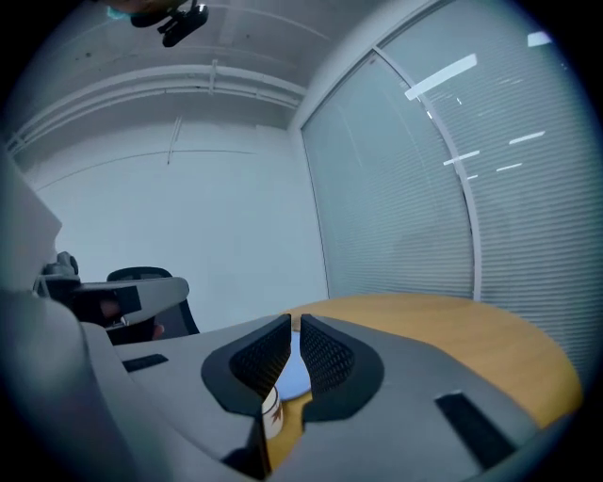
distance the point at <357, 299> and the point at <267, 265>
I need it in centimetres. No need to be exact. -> Roughly 77 centimetres in a straight line.
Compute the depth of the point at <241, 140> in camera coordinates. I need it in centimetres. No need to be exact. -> Depth: 120 centimetres.
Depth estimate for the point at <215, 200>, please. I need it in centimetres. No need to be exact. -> The depth is 103 centimetres.
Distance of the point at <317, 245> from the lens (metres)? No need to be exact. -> Depth: 1.29 metres.
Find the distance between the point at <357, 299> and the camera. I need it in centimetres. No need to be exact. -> I'd estimate 63 centimetres.
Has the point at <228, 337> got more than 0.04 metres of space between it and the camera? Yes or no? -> yes
